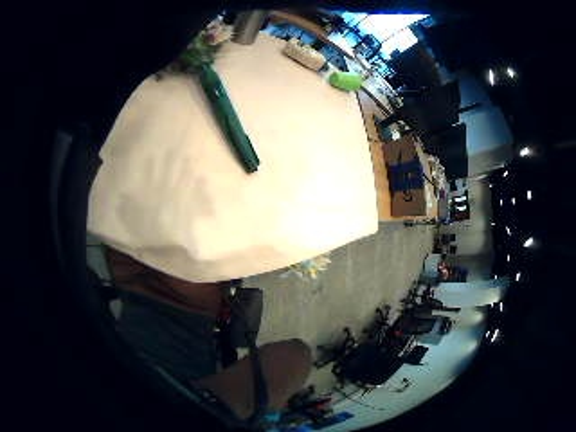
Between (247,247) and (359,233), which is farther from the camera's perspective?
(359,233)

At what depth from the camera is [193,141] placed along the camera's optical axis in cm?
21.0

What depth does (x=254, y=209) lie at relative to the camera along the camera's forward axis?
0.840 feet

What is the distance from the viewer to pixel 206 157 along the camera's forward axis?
221 mm

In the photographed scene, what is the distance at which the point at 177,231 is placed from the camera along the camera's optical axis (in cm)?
19.1

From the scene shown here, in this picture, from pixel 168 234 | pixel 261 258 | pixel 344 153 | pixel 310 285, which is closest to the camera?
pixel 168 234

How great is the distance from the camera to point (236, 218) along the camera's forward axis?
0.240m

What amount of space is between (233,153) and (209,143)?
49mm

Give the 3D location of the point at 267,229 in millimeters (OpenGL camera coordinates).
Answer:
(-46, -64, -265)

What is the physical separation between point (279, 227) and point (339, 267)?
1.141 m

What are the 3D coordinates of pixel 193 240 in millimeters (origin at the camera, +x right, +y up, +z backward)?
(-168, -75, -203)

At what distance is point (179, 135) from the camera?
19.7 cm

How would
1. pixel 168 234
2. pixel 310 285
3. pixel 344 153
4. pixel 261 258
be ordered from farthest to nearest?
pixel 310 285 > pixel 344 153 > pixel 261 258 > pixel 168 234

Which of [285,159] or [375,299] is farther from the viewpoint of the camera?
[375,299]

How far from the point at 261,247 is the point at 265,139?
21.8cm

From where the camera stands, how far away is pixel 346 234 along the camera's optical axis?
1.174 feet

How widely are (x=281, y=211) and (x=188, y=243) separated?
0.186 meters

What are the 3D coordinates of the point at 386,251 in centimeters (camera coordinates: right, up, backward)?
(122.8, -70.2, -149.8)

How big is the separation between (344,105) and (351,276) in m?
1.449

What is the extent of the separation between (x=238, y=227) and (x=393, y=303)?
293.7 cm

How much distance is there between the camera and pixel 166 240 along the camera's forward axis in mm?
180

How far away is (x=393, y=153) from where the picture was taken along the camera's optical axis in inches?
19.61

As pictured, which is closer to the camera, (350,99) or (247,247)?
(247,247)
